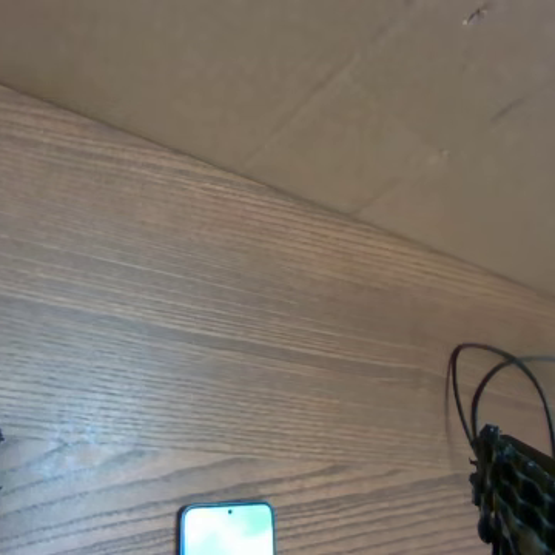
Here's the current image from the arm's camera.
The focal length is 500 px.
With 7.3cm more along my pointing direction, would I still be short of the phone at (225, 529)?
Yes

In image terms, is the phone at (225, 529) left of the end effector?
Yes

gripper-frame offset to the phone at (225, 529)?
Left 1.1cm, down 24.1cm and forward 16.7cm

